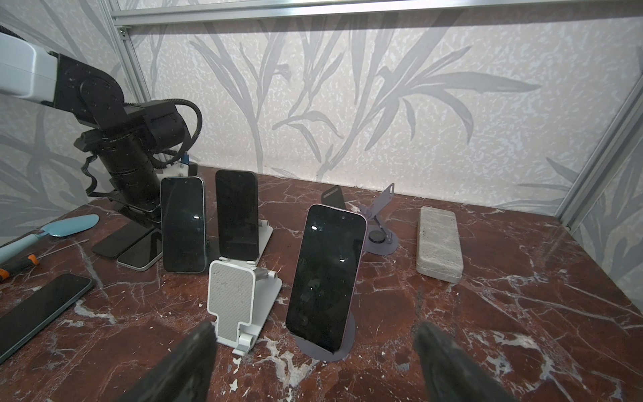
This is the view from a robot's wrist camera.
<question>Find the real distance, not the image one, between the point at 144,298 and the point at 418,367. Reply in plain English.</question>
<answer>0.403 meters or so.</answer>
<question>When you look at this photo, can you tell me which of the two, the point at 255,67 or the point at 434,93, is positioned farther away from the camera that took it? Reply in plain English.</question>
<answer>The point at 255,67, by depth.</answer>
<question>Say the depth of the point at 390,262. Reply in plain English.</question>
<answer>The point at 390,262 sits about 0.410 meters away.</answer>
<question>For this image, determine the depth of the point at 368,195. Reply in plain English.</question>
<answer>That's 0.594 meters.</answer>
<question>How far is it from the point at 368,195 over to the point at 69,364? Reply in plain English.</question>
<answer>Somewhere around 0.585 meters.</answer>
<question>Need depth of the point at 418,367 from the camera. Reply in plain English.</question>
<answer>Depth: 0.273 meters.</answer>
